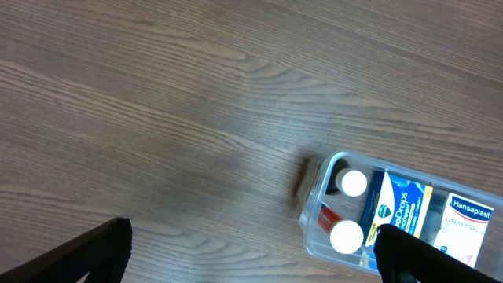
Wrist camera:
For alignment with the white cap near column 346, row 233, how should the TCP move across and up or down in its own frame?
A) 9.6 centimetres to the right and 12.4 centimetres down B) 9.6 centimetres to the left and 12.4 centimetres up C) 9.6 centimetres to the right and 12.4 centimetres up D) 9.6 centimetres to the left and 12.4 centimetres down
A

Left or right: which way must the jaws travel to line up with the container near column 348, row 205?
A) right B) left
A

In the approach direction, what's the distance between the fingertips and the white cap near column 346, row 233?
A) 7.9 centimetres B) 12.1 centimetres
B

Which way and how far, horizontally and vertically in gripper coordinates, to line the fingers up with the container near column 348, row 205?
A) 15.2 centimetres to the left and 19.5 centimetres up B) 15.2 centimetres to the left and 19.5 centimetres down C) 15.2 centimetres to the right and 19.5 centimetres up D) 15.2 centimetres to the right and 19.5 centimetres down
D

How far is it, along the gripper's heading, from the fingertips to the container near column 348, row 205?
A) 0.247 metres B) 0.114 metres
A

